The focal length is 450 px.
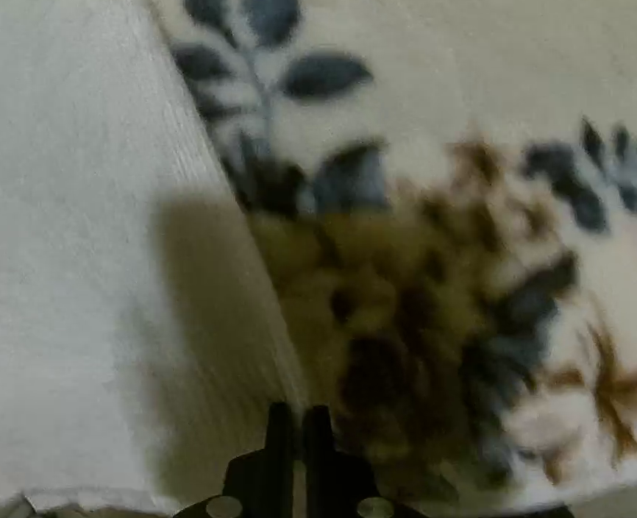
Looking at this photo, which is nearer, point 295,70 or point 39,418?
point 295,70

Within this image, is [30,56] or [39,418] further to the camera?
[39,418]

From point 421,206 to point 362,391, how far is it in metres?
0.053

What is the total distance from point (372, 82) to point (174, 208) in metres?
0.062

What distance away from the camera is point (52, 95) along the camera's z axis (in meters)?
0.115

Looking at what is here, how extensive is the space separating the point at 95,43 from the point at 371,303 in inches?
4.24

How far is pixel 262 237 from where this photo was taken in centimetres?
11.9

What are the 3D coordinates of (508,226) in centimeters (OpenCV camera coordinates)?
(4.6, -0.8, 10.3)

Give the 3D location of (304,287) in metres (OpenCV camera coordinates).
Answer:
(-0.004, 0.007, 0.119)

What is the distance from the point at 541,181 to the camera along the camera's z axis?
99 millimetres

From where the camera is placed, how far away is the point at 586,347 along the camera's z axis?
10.3 cm

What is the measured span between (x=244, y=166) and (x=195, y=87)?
0.026 m

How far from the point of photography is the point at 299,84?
10.7 centimetres

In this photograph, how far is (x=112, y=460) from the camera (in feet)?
0.498

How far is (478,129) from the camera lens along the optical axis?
0.100m

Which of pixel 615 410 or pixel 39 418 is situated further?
pixel 39 418

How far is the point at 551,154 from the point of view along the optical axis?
0.318 feet

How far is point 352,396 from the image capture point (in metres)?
0.122

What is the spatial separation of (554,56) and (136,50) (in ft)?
0.354

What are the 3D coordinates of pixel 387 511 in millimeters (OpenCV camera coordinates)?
(14, 48, 76)

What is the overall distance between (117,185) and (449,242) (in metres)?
0.092
